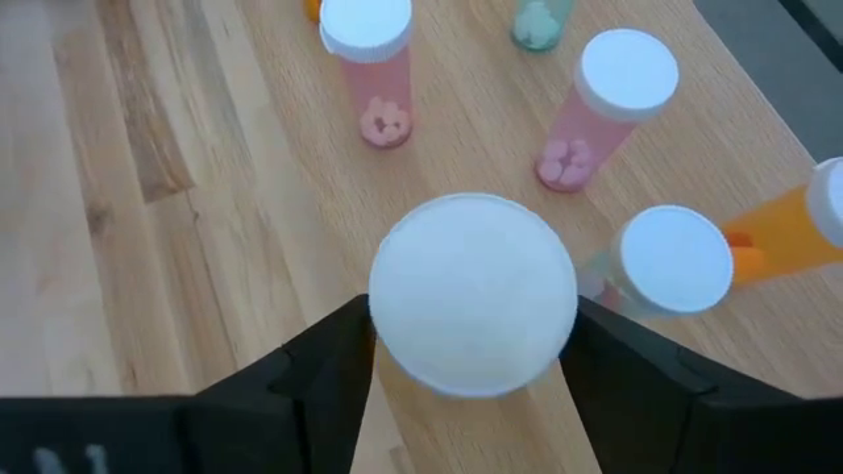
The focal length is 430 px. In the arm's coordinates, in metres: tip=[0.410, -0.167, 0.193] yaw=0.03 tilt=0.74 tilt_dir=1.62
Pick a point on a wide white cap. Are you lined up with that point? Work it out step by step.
Wide white cap: at (473, 292)
Spot straight below the gripper: (468, 310)
Offset right in the image ~ -0.001 m
Offset up in the image ~ -0.002 m
Image right, in the arm's axes = (cos(yaw), sin(yaw)) = (cos(0.03), sin(0.03)) = (1.000, 0.030)
Image up, in the arm's axes = (-sin(yaw), cos(yaw)) = (-0.030, 1.000)
Move = offset right * image right + offset up * image up = -0.001 * (1.000, 0.030) + (-0.002) * (-0.030, 1.000) = (-0.001, -0.002) m
Target = tip + move = (0.410, -0.167) + (-0.001, -0.002) = (0.409, -0.169) m
Length of the move = sqrt((-0.001)**2 + (-0.002)**2) = 0.002 m
Lined up (within 0.02 m)? 0.002 < 0.02, so yes
